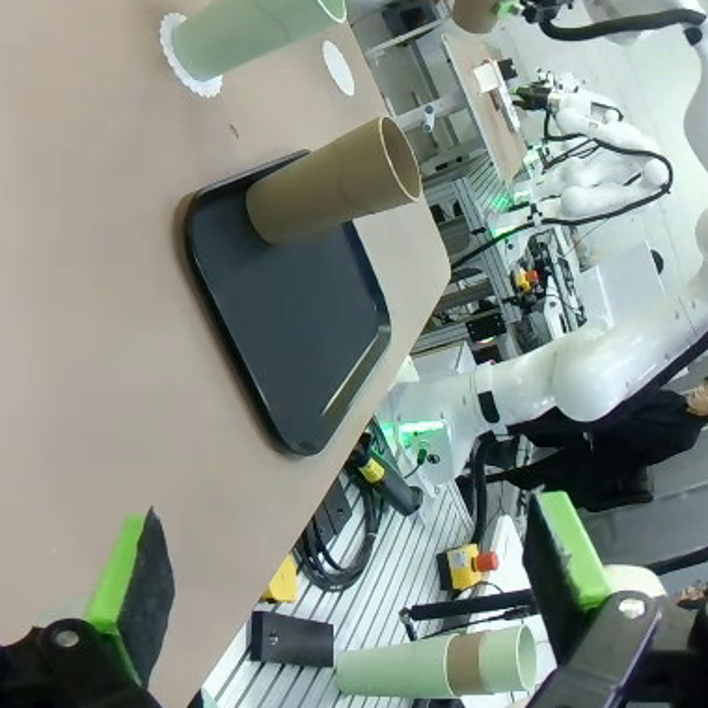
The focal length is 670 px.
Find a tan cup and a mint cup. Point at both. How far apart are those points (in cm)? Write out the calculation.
Tan cup: pixel (362, 174), depth ~ 59.3 cm
Mint cup: pixel (287, 0), depth ~ 57.8 cm
Difference across the image ~ 17.2 cm
Depth difference = 59.3 - 57.8 = 1.5 cm
Distance = sqrt(difference across the image**2 + depth difference**2) = sqrt(17.2**2 + 1.5**2) = 17.3 cm
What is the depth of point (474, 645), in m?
0.698
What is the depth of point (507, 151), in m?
2.602
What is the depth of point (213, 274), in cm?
58.0
